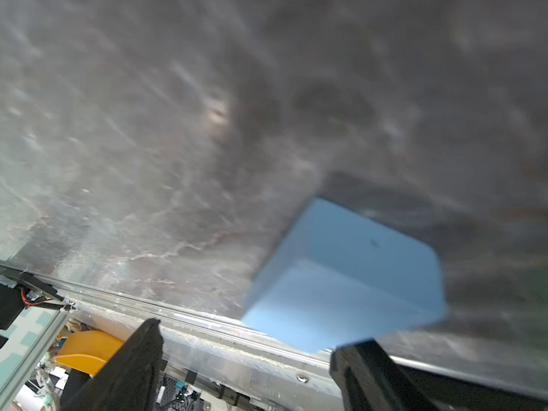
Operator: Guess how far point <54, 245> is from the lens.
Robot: 16.2 cm
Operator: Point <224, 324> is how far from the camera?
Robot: 18.2 cm
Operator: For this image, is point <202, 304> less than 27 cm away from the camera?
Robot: yes
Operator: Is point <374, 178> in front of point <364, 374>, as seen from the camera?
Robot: yes
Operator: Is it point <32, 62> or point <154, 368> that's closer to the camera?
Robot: point <32, 62>
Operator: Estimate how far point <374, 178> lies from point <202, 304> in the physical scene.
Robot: 14.1 cm
